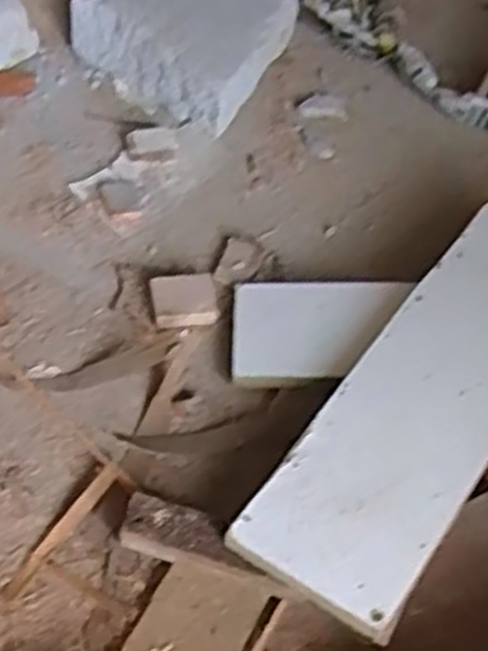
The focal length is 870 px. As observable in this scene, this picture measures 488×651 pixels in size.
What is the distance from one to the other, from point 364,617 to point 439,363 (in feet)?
0.715

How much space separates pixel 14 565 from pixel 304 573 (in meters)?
0.208

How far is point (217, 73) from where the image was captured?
858 millimetres

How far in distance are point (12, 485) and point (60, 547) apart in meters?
0.063

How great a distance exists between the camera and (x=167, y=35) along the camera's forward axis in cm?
89.0

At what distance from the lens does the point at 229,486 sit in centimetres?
67.2

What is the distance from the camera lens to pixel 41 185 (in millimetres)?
833

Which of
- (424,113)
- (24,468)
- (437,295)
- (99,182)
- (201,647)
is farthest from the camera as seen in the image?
(424,113)

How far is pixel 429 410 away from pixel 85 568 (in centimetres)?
28.0

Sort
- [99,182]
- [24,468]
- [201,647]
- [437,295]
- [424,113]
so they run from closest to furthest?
[201,647] < [24,468] < [437,295] < [99,182] < [424,113]

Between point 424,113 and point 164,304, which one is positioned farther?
point 424,113

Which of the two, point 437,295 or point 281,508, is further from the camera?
point 437,295

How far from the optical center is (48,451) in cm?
66.9

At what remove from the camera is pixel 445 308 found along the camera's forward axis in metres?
0.729

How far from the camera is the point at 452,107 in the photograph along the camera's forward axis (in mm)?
941

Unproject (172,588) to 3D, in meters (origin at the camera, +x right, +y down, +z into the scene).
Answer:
(-0.051, 0.187, 0.606)

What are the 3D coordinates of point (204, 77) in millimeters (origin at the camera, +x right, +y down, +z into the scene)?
(-40, -239, 867)

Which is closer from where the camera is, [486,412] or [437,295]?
[486,412]

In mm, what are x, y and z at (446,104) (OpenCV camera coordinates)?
(207, -227, 942)

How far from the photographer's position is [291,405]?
0.693 meters

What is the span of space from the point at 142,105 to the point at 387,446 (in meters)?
0.470

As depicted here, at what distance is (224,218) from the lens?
826 millimetres

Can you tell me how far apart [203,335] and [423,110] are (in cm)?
38.4
